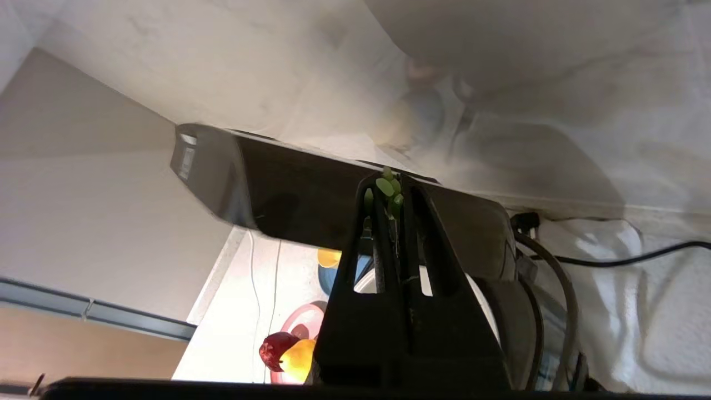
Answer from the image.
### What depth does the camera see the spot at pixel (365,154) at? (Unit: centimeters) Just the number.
63

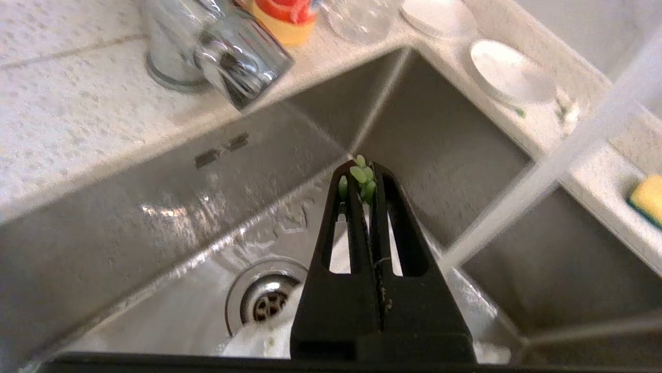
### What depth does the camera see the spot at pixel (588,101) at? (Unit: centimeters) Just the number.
44

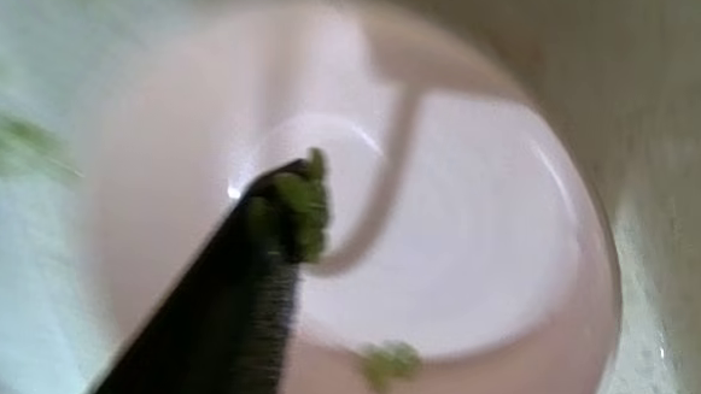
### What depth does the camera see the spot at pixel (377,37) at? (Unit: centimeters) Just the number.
19

